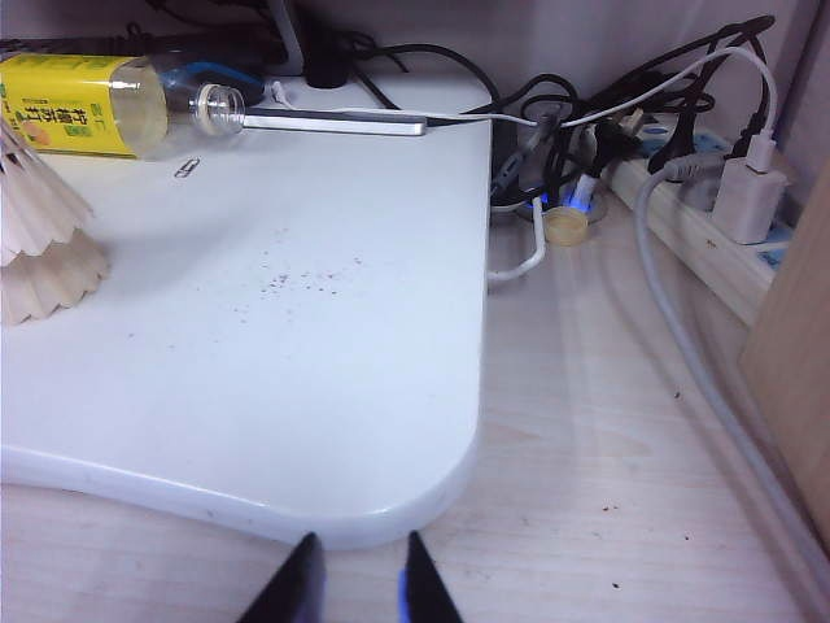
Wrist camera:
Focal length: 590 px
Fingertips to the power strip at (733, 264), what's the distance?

About 322 mm.

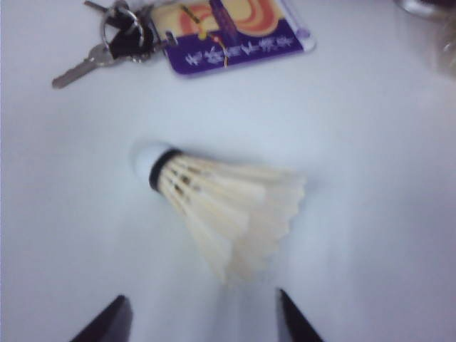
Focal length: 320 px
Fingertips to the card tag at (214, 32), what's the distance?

About 196 mm.

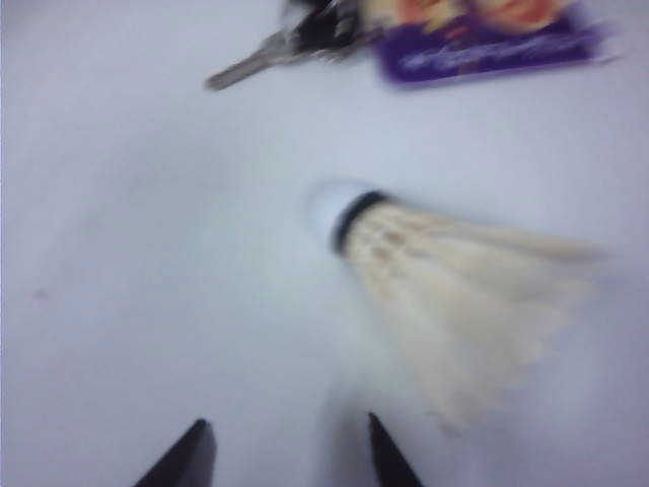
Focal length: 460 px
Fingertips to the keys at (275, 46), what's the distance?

About 172 mm.

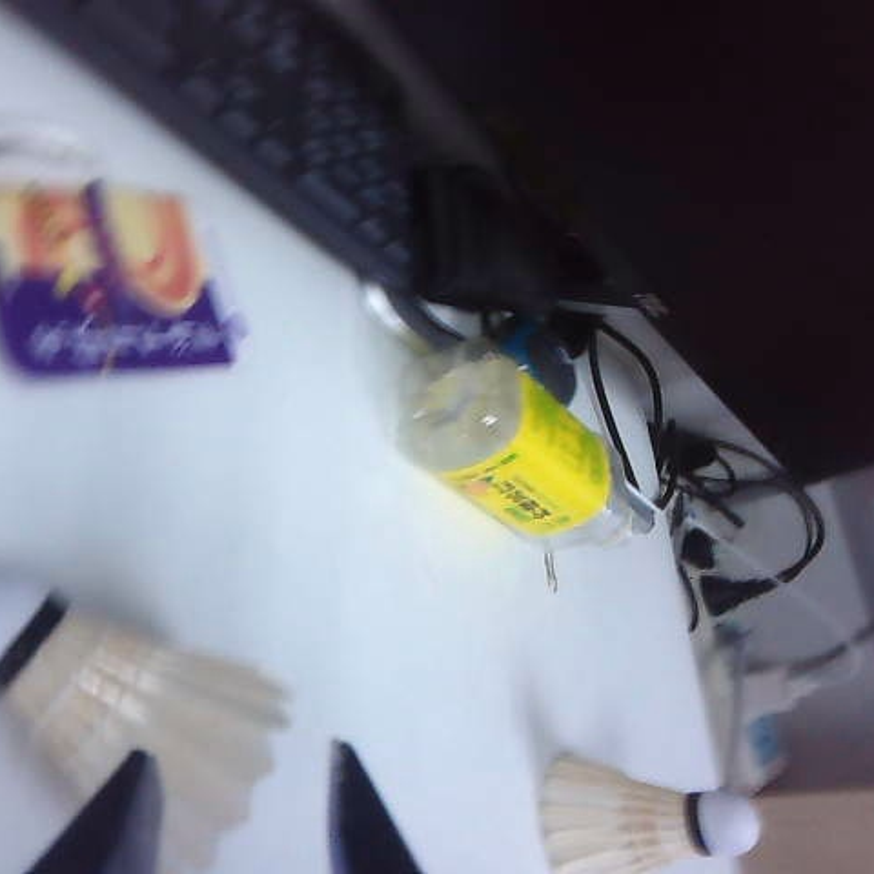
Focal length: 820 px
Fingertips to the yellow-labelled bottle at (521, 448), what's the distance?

About 298 mm.

